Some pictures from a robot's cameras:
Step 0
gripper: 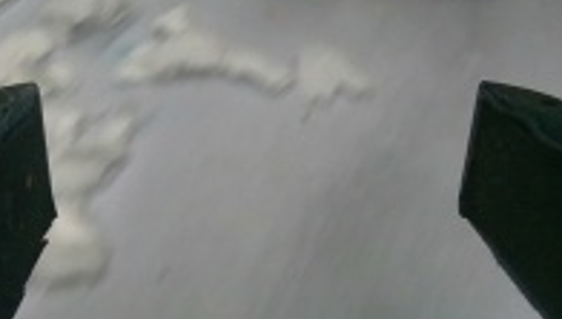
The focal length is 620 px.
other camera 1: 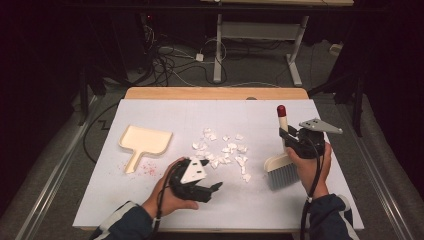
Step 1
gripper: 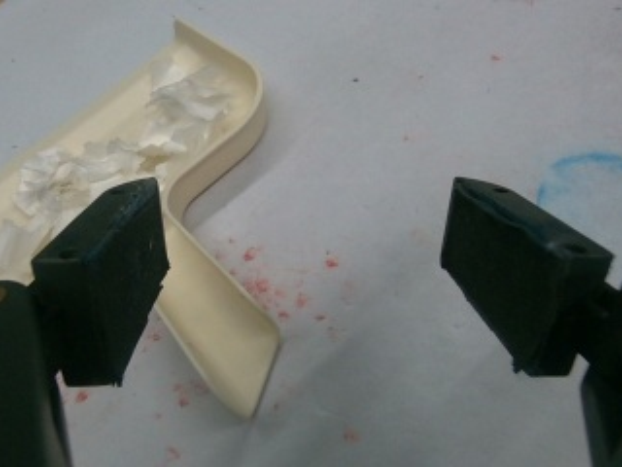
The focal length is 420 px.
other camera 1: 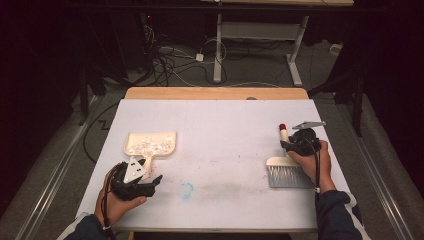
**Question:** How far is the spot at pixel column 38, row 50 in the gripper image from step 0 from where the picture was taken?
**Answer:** Around 24.8 centimetres.

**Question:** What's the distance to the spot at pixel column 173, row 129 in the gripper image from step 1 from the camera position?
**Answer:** Roughly 18.4 centimetres from the viewpoint.

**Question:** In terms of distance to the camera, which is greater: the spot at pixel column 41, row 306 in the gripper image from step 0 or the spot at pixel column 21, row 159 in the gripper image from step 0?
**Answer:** The spot at pixel column 41, row 306 in the gripper image from step 0.

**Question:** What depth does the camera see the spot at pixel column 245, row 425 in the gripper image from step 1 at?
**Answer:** I'd say 13.5 centimetres.

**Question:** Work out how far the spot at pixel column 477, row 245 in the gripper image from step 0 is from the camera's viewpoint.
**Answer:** 19.1 centimetres.

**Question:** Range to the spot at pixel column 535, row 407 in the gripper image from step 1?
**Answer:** 12.8 centimetres from the camera.

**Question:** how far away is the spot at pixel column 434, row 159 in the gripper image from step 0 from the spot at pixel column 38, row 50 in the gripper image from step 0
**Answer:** roughly 16.1 centimetres

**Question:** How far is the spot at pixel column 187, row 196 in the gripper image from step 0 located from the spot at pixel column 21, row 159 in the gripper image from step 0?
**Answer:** Around 11.0 centimetres, point to point.

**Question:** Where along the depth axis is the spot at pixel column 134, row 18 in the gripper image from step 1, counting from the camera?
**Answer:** Looks like 26.3 centimetres.

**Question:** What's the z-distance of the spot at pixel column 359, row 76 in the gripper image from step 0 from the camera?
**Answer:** About 23.2 centimetres.

